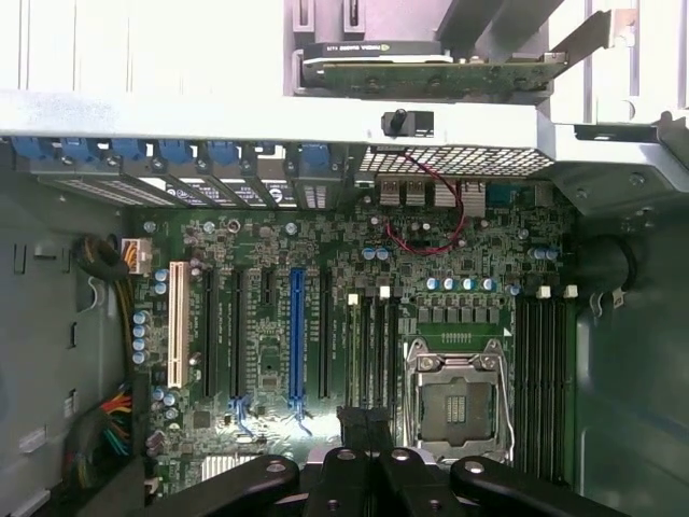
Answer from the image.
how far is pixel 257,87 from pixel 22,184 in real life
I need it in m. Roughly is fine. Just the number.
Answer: 0.18
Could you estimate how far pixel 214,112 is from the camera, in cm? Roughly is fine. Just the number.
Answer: 16
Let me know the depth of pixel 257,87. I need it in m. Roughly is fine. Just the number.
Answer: 0.32
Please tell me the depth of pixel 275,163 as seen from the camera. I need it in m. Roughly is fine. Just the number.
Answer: 0.20
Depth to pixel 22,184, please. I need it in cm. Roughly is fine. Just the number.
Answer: 20
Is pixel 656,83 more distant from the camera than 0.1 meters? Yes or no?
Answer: Yes.
